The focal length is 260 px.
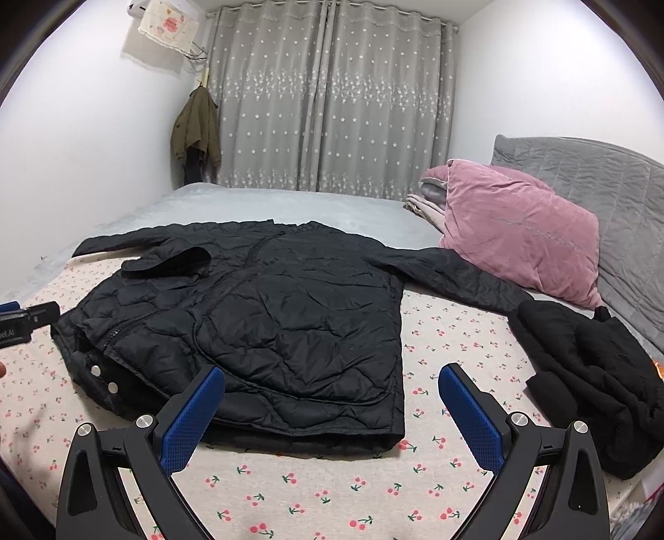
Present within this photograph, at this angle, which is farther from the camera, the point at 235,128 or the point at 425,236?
the point at 235,128

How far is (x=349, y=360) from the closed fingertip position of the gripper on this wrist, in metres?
0.11

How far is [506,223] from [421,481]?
0.61m

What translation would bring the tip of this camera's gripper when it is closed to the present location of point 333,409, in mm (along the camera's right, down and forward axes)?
(0, 61, 57)

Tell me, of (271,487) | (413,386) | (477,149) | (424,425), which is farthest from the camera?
(477,149)

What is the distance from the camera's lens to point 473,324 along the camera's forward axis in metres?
0.35

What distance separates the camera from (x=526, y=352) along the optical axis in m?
0.30

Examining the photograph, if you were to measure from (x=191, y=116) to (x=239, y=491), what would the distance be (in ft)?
8.22

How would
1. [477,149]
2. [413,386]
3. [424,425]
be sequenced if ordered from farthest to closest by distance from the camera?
1. [477,149]
2. [413,386]
3. [424,425]

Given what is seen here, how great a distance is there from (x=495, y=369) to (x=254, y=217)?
2.208ft

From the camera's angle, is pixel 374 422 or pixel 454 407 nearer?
pixel 454 407

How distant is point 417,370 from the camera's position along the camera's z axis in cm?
26.8

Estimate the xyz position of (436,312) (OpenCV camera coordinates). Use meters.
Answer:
(0.164, 0.039, 0.372)

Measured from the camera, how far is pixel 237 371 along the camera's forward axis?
20.7cm

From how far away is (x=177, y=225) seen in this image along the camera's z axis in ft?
1.65

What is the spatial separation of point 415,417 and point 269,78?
7.930 feet

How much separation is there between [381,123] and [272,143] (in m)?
0.98

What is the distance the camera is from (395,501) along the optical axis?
139 millimetres

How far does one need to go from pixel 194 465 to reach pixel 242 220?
0.62 m

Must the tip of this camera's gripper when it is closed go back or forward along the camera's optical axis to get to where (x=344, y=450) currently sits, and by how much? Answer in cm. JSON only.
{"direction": "forward", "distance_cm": 4.5}

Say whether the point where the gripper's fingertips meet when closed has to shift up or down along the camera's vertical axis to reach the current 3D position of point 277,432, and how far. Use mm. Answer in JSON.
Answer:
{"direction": "down", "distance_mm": 72}

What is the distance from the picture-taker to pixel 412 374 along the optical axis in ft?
0.86

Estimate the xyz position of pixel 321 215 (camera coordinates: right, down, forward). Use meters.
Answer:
(-0.034, -0.220, 0.743)

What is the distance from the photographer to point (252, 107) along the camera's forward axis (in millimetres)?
1700

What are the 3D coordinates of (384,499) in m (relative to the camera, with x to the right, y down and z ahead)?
(0.040, 0.162, 0.142)

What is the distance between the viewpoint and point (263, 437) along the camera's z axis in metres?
0.17

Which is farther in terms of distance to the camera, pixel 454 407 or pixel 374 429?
pixel 374 429
